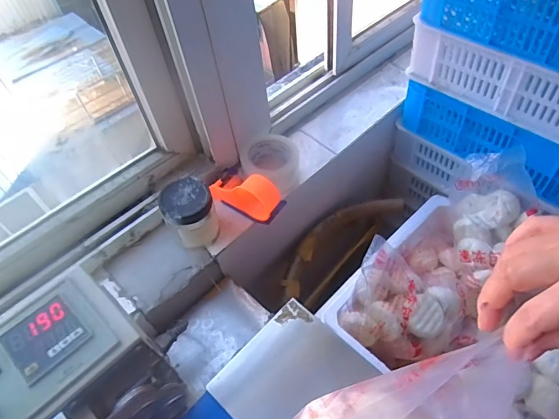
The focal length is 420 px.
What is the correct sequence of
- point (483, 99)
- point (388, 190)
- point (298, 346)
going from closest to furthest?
point (298, 346) < point (483, 99) < point (388, 190)

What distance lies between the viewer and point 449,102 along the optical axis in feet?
2.704

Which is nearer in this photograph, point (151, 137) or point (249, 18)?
point (249, 18)

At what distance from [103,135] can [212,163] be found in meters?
0.196

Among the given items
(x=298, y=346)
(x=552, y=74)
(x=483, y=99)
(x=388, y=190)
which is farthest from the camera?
(x=388, y=190)

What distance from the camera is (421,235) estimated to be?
888 mm

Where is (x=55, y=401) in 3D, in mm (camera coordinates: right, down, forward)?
(-215, 184, 416)

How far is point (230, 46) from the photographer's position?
68.2cm

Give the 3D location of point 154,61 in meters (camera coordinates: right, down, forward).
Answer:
(-0.196, -0.235, 0.675)

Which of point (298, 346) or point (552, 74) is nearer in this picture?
point (298, 346)

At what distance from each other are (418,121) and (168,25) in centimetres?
56.6

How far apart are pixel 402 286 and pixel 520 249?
0.528m

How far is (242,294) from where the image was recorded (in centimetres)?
78.6

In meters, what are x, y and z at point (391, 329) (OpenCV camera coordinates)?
(0.208, 0.222, 0.758)

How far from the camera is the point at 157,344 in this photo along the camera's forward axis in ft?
2.051

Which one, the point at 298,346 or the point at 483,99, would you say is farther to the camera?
the point at 483,99

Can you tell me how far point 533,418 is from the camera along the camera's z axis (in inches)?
26.85

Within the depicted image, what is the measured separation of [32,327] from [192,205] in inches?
11.00

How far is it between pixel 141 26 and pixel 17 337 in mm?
441

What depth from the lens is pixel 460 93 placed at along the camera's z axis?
31.33 inches

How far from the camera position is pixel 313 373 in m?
0.521

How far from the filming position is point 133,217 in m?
0.764

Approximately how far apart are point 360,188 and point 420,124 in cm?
24.2
